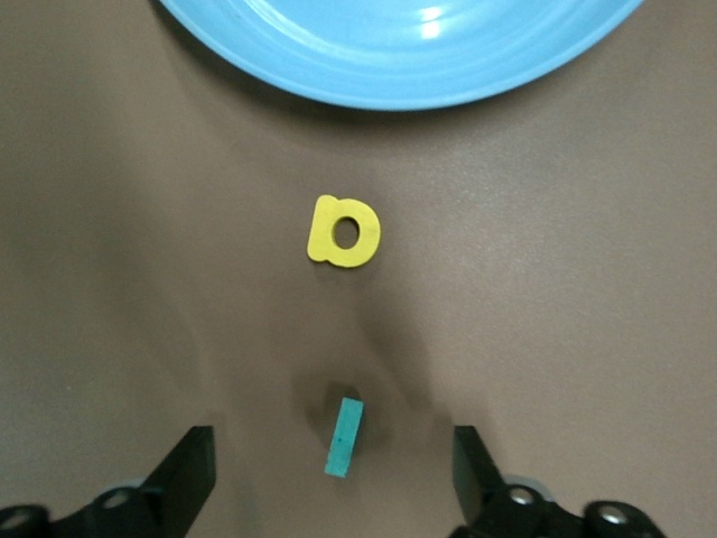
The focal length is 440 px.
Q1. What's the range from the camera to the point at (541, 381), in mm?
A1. 164 mm.

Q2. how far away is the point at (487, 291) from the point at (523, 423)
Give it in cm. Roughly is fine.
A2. 5 cm.

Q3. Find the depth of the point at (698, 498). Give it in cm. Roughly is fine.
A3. 16 cm.

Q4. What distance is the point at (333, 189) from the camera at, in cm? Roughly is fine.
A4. 16 cm.

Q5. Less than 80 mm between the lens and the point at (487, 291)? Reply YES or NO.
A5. NO.

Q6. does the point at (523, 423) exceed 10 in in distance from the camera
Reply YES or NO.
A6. NO.

